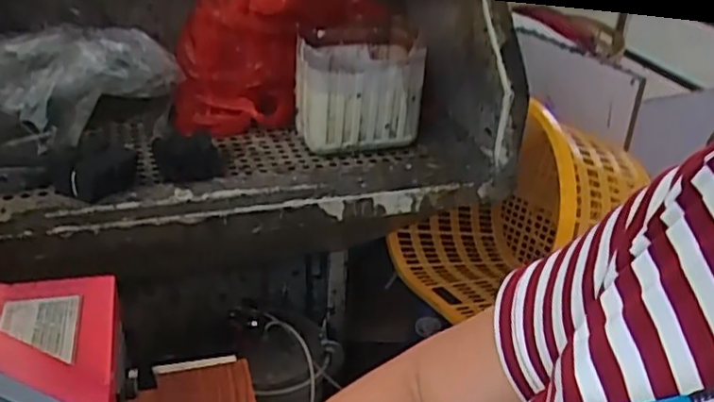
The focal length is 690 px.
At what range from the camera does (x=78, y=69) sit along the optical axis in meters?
1.038

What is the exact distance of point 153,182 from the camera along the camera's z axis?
41.73 inches

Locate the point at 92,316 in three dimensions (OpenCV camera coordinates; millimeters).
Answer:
(-241, 105, 632)

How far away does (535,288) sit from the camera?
0.343 m

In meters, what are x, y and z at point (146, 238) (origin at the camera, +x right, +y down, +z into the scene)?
(-0.299, 0.053, 0.987)

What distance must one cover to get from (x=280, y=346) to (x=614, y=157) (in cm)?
74.1

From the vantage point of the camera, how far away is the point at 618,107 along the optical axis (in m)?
1.302

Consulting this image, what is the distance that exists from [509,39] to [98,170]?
63.5cm

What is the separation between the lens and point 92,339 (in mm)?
611

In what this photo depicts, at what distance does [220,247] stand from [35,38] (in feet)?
1.348

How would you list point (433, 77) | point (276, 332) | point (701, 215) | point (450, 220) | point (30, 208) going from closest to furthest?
point (701, 215) → point (30, 208) → point (433, 77) → point (276, 332) → point (450, 220)

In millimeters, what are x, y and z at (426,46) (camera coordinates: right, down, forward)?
(108, -241, 1082)

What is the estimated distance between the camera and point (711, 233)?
252 millimetres

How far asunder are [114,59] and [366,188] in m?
0.429

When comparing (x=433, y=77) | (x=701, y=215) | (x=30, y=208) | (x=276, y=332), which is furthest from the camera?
(x=276, y=332)

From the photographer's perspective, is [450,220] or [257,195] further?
[450,220]

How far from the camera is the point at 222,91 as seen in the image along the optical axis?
1187mm

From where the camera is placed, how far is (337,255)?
144.6 centimetres

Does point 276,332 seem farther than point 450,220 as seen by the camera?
No

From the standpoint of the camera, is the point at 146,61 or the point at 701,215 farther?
the point at 146,61

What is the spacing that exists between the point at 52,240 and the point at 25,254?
49 millimetres

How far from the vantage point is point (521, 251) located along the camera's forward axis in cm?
161.7

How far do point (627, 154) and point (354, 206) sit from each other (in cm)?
59.9
